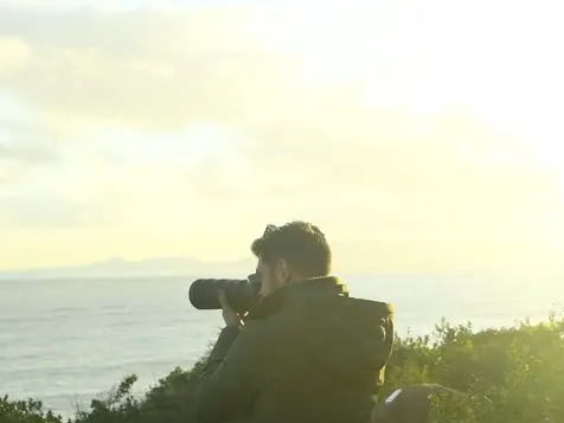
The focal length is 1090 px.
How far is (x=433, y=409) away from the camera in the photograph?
652 cm

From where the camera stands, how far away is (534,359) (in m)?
5.63

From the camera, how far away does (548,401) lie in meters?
5.15

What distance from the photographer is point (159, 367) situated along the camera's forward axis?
69083 mm

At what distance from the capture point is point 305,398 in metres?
3.63

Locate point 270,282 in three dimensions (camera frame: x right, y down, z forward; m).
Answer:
(-0.04, 0.25, 3.85)

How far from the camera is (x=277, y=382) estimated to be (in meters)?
3.62

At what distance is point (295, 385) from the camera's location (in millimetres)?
3620

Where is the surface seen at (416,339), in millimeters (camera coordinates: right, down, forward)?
(2217, 2114, 17896)

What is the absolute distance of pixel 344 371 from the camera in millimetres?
3674

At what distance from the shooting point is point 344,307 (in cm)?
372
